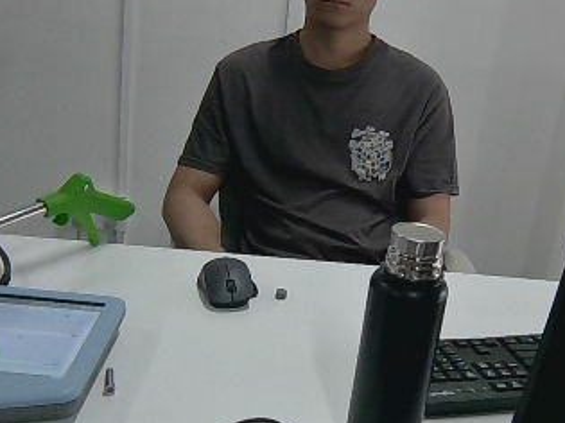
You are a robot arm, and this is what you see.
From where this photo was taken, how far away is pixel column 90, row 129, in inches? Approximately 93.9 inches.
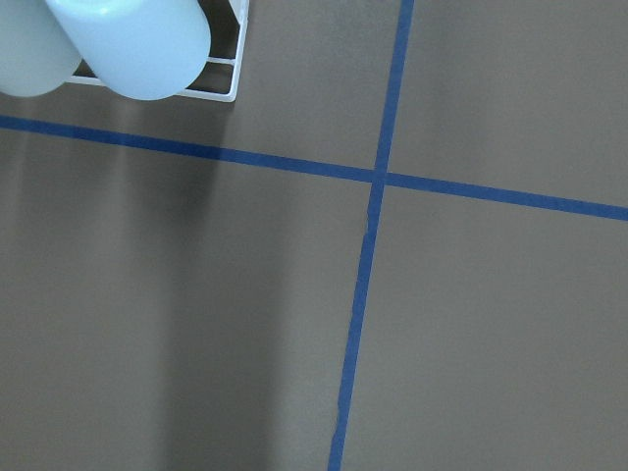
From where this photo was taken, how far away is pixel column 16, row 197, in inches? Approximately 14.2 inches.
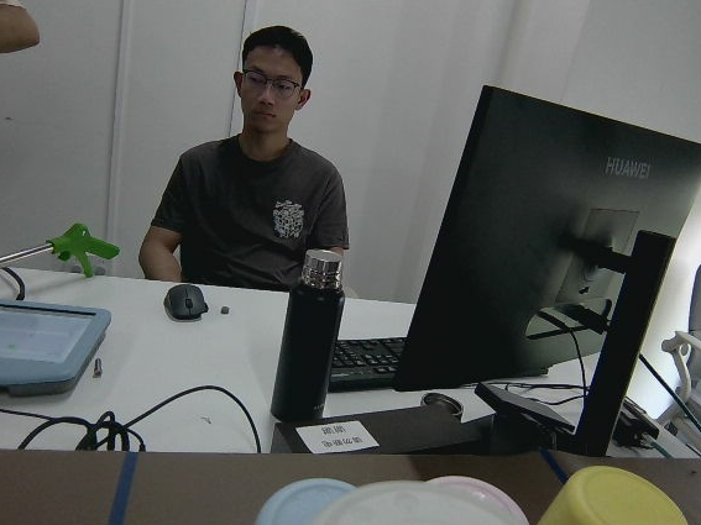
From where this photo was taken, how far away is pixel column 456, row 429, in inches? Approximately 26.5 inches.
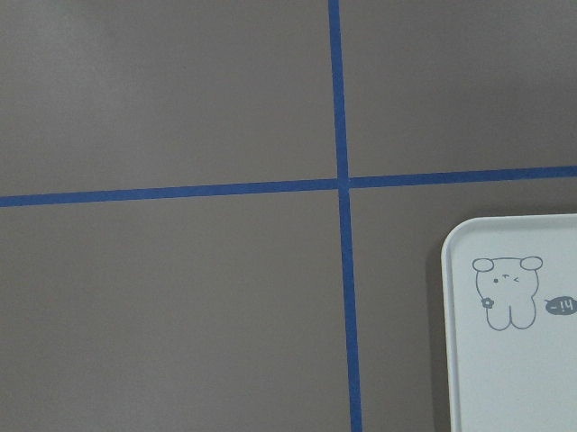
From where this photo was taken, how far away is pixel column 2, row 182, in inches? Approximately 15.9 inches.
